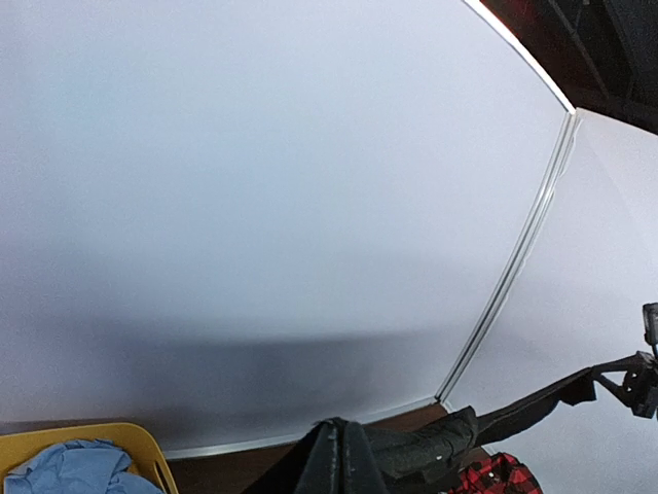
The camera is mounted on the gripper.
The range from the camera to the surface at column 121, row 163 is 0.343 metres.
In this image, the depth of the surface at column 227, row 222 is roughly 0.449 metres.
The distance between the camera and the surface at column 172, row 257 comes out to 0.428 metres.
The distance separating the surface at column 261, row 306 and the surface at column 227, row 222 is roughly 0.154 metres.
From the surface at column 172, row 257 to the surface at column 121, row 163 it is 0.144 metres.
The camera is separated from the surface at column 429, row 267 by 0.703 metres.
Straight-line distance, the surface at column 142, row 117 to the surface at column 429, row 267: 0.585 metres.
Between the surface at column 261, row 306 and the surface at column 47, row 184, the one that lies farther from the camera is the surface at column 261, row 306.
